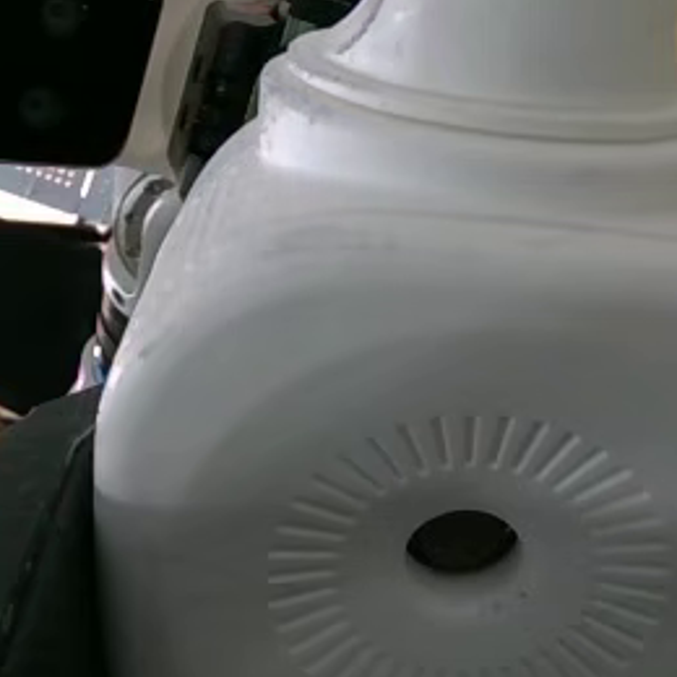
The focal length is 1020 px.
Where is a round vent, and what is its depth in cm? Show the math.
Position in the image: (462, 545)
Opposite edges: (269, 575), (673, 575)
Size in pixels = 673 − 269 = 404 px
True size ≈ 3.0 cm
Distance = focal length × true size / size in pixels = 1020 × 3.0 / 404 = 7.6 cm
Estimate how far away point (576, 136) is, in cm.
6.7
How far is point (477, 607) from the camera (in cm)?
7.8
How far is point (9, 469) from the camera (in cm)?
7.8
